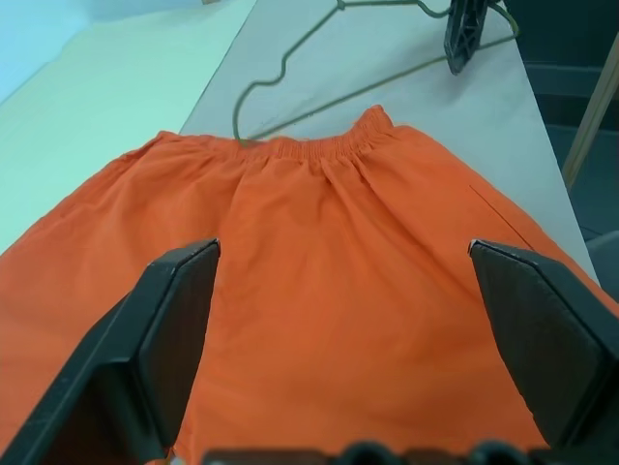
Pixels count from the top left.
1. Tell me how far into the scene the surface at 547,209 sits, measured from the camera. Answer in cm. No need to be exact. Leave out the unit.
29
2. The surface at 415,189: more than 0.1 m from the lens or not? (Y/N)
Y
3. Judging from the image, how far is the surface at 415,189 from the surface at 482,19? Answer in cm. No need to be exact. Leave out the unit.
19
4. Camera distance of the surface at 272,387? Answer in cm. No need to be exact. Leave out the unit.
24
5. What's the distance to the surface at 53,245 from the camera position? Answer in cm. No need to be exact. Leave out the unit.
36
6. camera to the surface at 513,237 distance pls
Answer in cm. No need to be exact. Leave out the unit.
24
